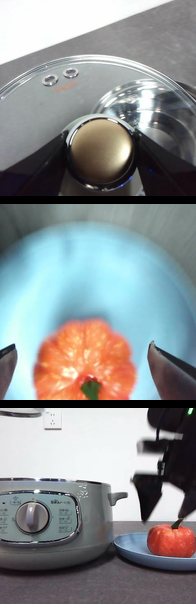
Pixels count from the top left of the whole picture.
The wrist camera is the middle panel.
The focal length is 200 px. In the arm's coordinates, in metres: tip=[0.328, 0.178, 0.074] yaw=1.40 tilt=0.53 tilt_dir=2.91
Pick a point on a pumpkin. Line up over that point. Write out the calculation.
Pumpkin: pixel (86, 371)
Spot straight below the gripper: (82, 348)
Gap right in the picture ~ 0.003 m
Gap up in the picture ~ -0.015 m
Picture right, in the arm's axes = (cos(yaw), sin(yaw)) = (cos(1.40), sin(1.40)) = (0.170, 0.985)
Picture up, in the arm's axes = (-sin(yaw), cos(yaw)) = (-0.985, 0.170)
Move = gap right * picture right + gap up * picture up = 0.003 * (0.170, 0.985) + (-0.015) * (-0.985, 0.170) = (0.015, 0.000) m
Goal = tip + move = (0.328, 0.178) + (0.015, 0.000) = (0.343, 0.178) m
Length of the move = sqrt(0.015**2 + 0.000**2) = 0.015 m
Already lined up (within 0.02 m)? 0.015 < 0.02, so yes
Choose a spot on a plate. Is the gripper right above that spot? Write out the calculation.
Plate: pixel (84, 278)
Spot straight below the gripper: (82, 348)
Gap right in the picture ~ 0.002 m
Gap up in the picture ~ 0.065 m
Picture right, in the arm's axes = (cos(yaw), sin(yaw)) = (cos(1.40), sin(1.40)) = (0.170, 0.985)
Picture up, in the arm's axes = (-sin(yaw), cos(yaw)) = (-0.985, 0.170)
Move = gap right * picture right + gap up * picture up = 0.002 * (0.170, 0.985) + 0.065 * (-0.985, 0.170) = (-0.064, 0.013) m
Goal = tip + move = (0.328, 0.178) + (-0.064, 0.013) = (0.264, 0.191) m
Length of the move = sqrt((-0.064)**2 + 0.013**2) = 0.065 m
Lined up (within 0.02 m)? 0.065 >= 0.02, so no
